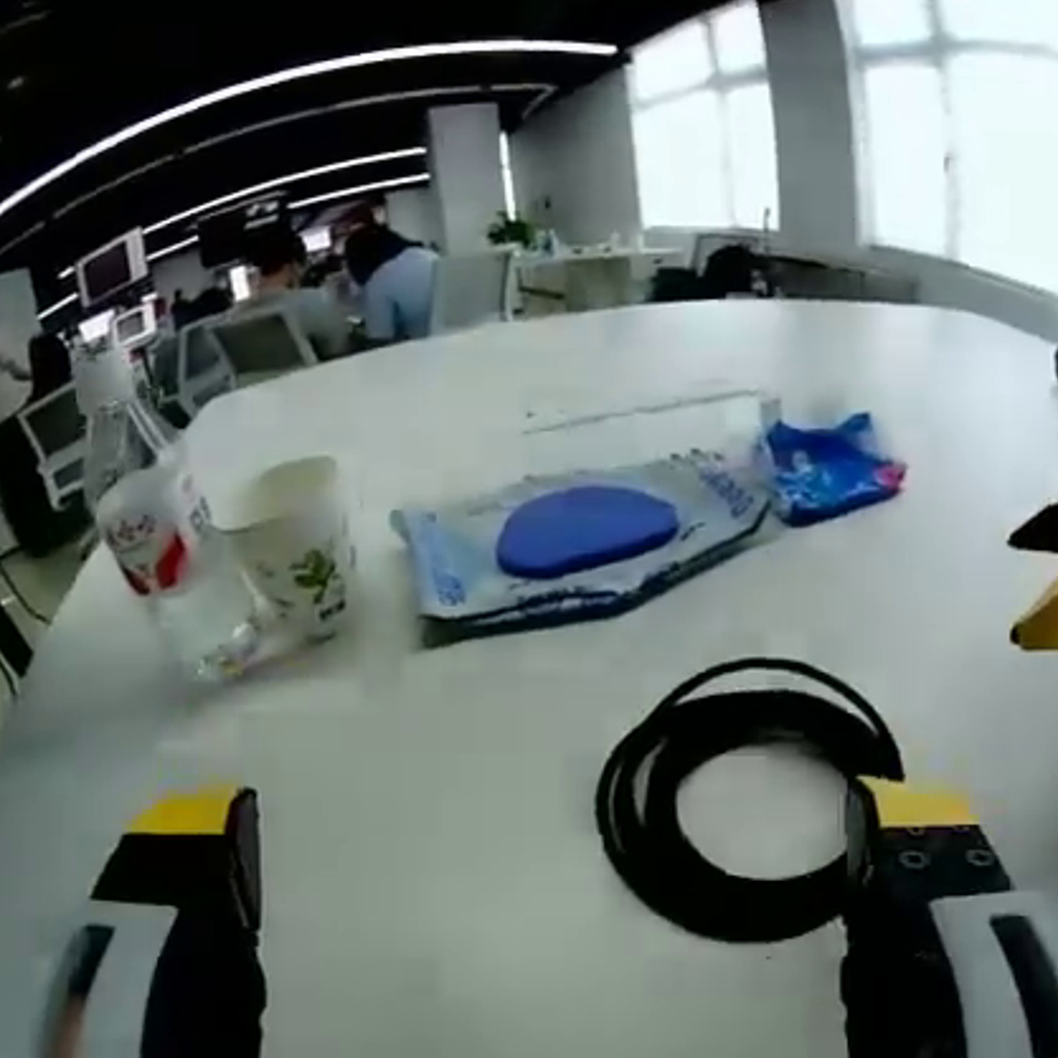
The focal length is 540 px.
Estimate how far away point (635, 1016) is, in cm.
11.7
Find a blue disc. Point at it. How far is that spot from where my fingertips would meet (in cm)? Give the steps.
Where the fingertips would meet: pixel (524, 775), depth ~ 12.4 cm
Blue disc: pixel (589, 536), depth ~ 30.3 cm
Ahead = object depth - fingertip depth = 30.3 - 12.4 = 17.9 cm
Right of the fingertips ~ 3.3 cm
Down from the fingertips ~ -6.8 cm
Total distance = sqrt(ahead**2 + right**2 + down**2) = sqrt(17.9**2 + 3.3**2 + (-6.8)**2) = 19.4 cm
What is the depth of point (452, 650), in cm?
25.9
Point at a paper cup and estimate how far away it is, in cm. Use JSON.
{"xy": [287, 544], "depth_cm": 23.2}
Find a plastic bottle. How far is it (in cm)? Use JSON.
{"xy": [161, 536], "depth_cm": 20.1}
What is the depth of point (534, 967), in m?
0.135
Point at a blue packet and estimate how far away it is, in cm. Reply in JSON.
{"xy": [833, 465], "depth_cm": 34.6}
